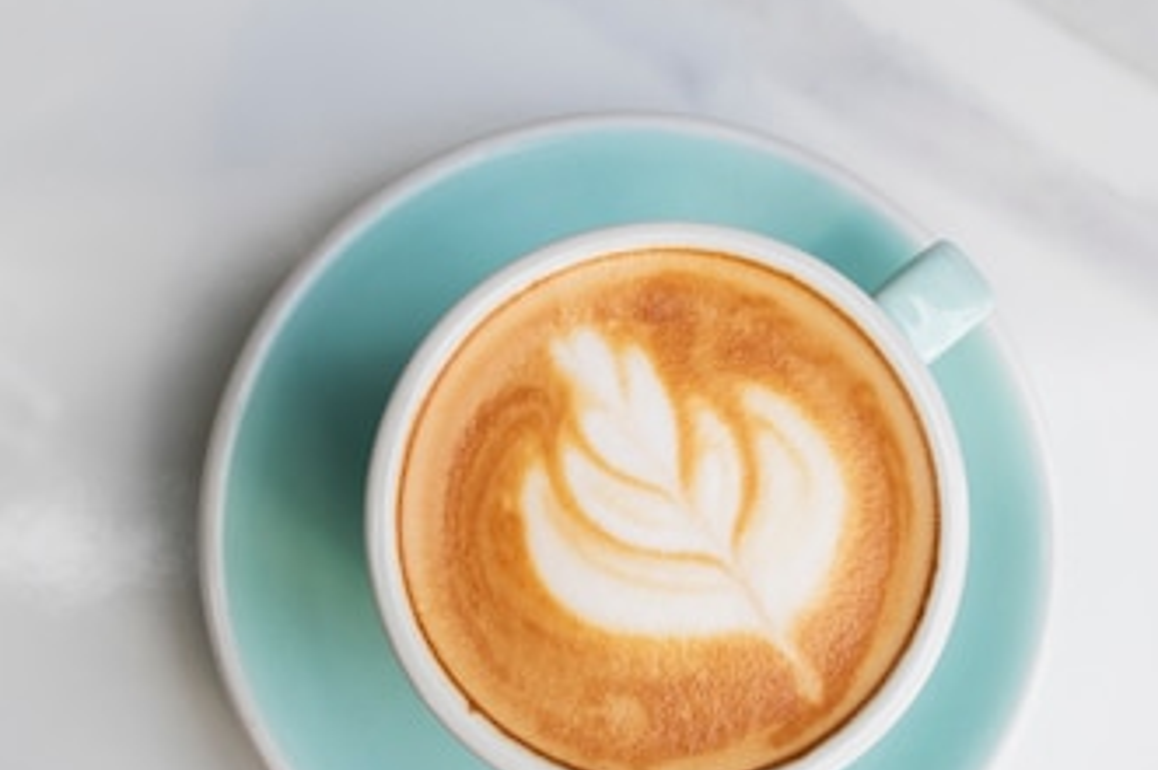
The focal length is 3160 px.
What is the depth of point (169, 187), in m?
0.58
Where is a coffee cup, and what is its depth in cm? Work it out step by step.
Location: (676, 516)
Edges: (432, 705), (977, 278)
Size in pixels = √((977 - 432)² + (705 - 278)²) = 692 px
Real size ≈ 11.6 cm
Distance = focal length · real size / size in pixels = 3160 · 11.6 / 692 = 53.0 cm
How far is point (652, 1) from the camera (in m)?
0.60
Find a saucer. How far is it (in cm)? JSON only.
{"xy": [362, 684], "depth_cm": 55.7}
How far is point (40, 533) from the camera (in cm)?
56.9
